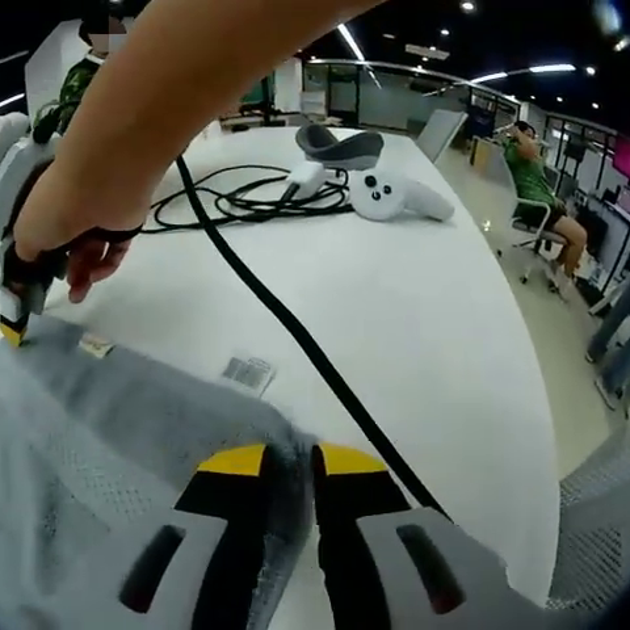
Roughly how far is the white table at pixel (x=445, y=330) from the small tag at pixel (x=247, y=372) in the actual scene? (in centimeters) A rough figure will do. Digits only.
14
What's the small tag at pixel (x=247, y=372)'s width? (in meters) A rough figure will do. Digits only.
0.02
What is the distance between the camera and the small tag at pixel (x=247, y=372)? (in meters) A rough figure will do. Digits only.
0.16
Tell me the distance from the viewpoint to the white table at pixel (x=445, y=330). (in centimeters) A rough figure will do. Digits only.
18
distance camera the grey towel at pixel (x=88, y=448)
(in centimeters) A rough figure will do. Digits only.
11
